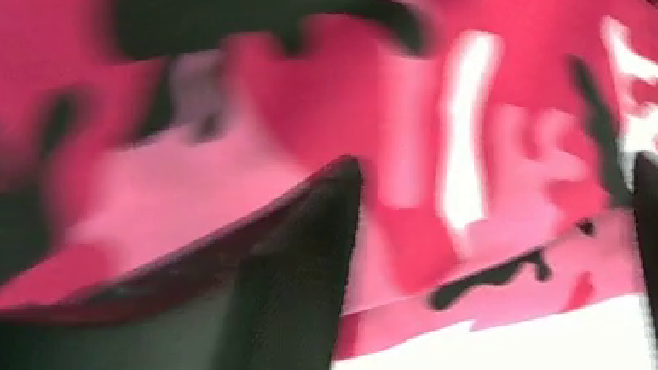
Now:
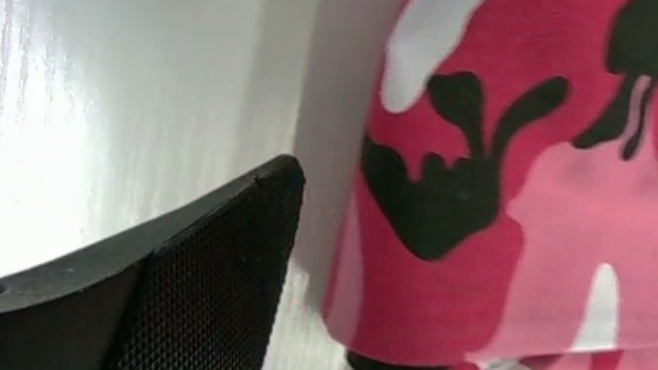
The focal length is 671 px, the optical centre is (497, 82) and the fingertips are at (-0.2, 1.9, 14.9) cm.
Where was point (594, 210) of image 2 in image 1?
[189, 202]
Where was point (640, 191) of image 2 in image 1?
[251, 165]
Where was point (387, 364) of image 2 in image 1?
out of view
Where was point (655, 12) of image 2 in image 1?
out of view
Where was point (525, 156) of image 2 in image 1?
[72, 172]
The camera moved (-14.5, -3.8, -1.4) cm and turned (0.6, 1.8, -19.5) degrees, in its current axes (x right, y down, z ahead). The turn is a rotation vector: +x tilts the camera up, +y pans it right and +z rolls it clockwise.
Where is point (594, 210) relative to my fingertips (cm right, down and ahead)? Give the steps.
In image 1: (189, 202)
Lens distortion: small
With the camera's turn undone = (189, 202) rotated by (-0.6, -1.8, 19.5) degrees = (139, 96)
Shift in x = 139 − 594 = -455 px
Pixels from centre = 139 − 497 = -358 px
Depth = (focal length × move right − pixels from centre × move ahead) ÷ shift = (671 × (-14.5) − (-358) × (-1.4)) ÷ (-455) = (-9729.5 − 501.2) ÷ (-455) = -10230.7 ÷ (-455) = 22.5 cm
Right of the camera = (x − centre x) × depth ÷ focal length = (594 − 497) × 22.5 ÷ 671 = 3.3 cm
Down from the camera = (y − centre y) × depth ÷ focal length = (210 − 82) × 22.5 ÷ 671 = 4.3 cm
Offset = (right, down, depth) − fingertips = (3.3, 4.3, 22.5) − (-0.2, 1.9, 14.9) = (3.5, 2.4, 7.6) cm
Is that point where the fingertips would close? no
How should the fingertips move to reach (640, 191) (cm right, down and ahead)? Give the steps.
In image 1: (251, 165)
Lens distortion: small
With the camera's turn undone = (251, 165) rotated by (-0.6, -1.8, 19.5) degrees = (212, 81)
Shift in x = 212 − 640 = -428 px
Pixels from centre = 212 − 497 = -285 px
Depth = (focal length × move right − pixels from centre × move ahead) ÷ shift = (671 × (-14.5) − (-285) × (-1.4)) ÷ (-428) = (-9729.5 − 399) ÷ (-428) = -10128.5 ÷ (-428) = 23.7 cm
Right of the camera = (x − centre x) × depth ÷ focal length = (640 − 497) × 23.7 ÷ 671 = 5.1 cm
Down from the camera = (y − centre y) × depth ÷ focal length = (191 − 82) × 23.7 ÷ 671 = 3.8 cm
Offset = (right, down, depth) − fingertips = (5.1, 3.8, 23.7) − (-0.2, 1.9, 14.9) = (5.3, 1.9, 8.8) cm
Is that point where the fingertips would close? no
